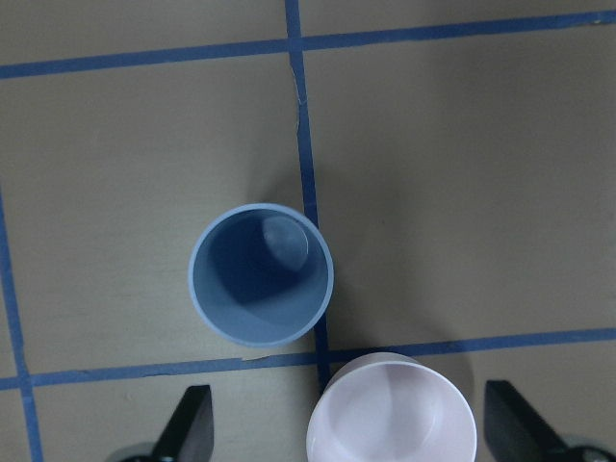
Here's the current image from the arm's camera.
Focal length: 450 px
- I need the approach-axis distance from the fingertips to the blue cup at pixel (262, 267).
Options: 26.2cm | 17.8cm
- 17.8cm
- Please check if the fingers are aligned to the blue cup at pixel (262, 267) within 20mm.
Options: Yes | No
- No
